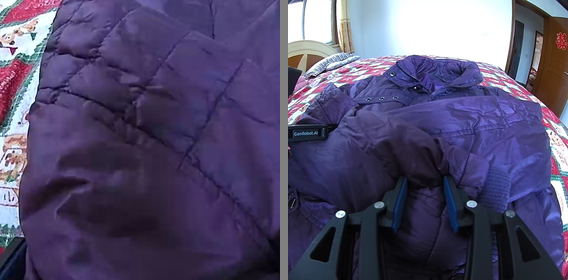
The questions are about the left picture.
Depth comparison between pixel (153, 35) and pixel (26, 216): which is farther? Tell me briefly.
Probably pixel (153, 35).
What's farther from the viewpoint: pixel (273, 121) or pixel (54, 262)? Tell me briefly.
Farther: pixel (273, 121)
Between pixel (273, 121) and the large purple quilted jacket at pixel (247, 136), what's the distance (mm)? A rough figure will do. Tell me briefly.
roughly 13 millimetres
